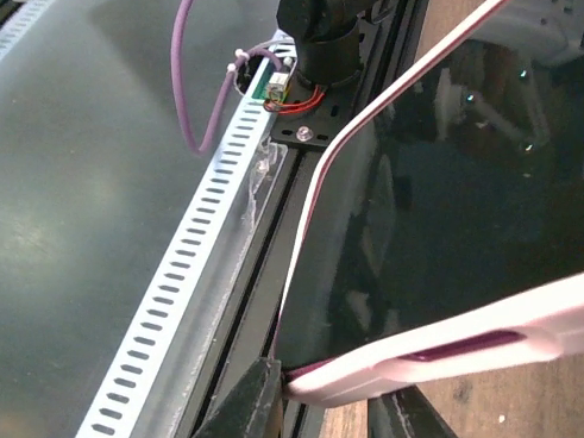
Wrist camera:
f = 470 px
(1) How far back from the lens is pixel [497, 308] (meters)?
Solution: 0.059
(2) depth of pixel [60, 264]
Answer in meters.
Solution: 0.416
(3) What is the Euclidean distance between pixel [151, 280] and pixel [60, 264] (meters)?
Solution: 0.090
